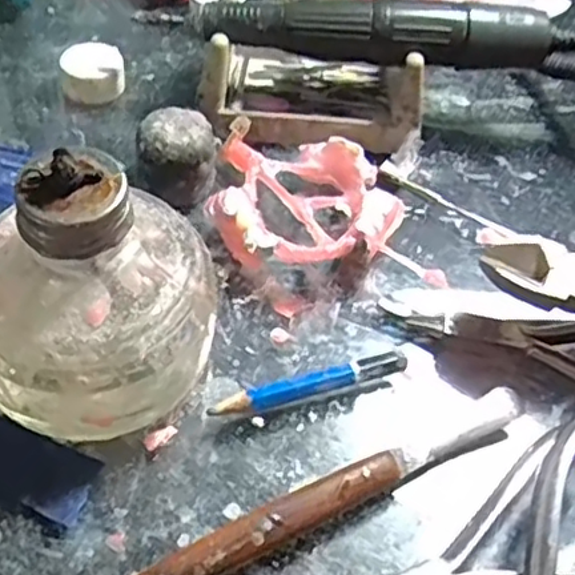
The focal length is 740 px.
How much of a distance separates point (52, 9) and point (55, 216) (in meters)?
0.241

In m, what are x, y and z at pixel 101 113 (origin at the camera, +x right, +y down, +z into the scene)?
(-0.084, -0.079, 0.328)

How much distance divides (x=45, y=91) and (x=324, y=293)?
16.5cm

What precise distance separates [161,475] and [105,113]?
177 mm

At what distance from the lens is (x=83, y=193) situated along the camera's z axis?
7.41 inches

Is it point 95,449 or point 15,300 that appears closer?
point 15,300

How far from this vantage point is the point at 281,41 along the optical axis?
30.6 centimetres

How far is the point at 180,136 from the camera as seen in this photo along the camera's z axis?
0.276 m

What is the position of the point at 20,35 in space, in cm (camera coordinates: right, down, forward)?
(-13.4, -12.7, 36.0)

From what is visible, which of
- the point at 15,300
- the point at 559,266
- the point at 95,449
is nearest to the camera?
the point at 15,300

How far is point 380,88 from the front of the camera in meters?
0.339

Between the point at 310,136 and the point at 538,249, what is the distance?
0.115 metres

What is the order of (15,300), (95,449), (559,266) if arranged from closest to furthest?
(15,300), (95,449), (559,266)

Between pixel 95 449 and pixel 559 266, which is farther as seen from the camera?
pixel 559 266

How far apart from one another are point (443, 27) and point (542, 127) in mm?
78

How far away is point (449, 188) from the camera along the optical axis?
316mm

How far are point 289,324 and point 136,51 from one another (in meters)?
0.180

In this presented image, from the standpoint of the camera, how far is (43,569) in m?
0.201

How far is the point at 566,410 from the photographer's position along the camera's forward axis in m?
0.250

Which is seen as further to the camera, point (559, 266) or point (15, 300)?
point (559, 266)

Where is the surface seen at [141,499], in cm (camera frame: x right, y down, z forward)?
(-4.2, 6.1, 21.7)

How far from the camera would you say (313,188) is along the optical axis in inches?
11.95

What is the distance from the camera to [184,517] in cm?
21.5
